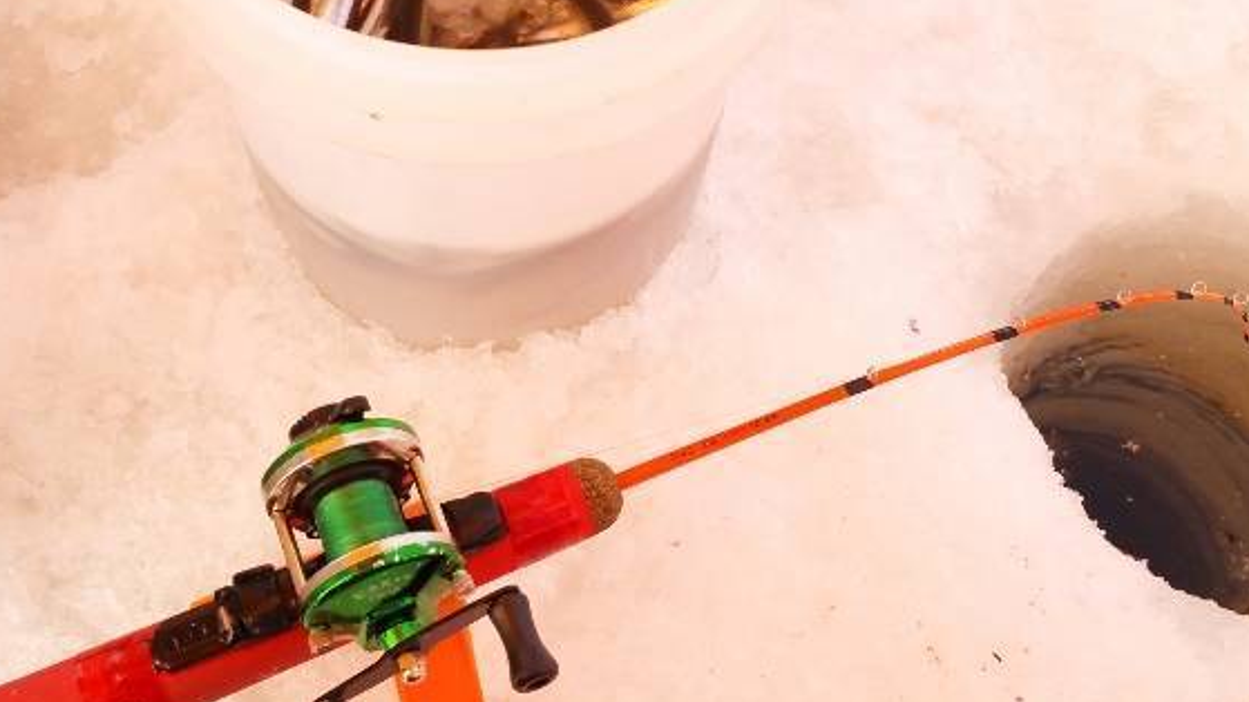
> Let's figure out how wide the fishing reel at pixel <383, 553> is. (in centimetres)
roughly 7.8 centimetres
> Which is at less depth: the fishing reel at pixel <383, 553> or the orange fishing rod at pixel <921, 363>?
the fishing reel
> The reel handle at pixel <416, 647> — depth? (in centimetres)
roughly 75.5 centimetres
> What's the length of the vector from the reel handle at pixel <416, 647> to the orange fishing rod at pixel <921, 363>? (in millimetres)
roughly 295 millimetres
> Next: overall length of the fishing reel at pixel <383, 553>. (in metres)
roughly 0.121 metres
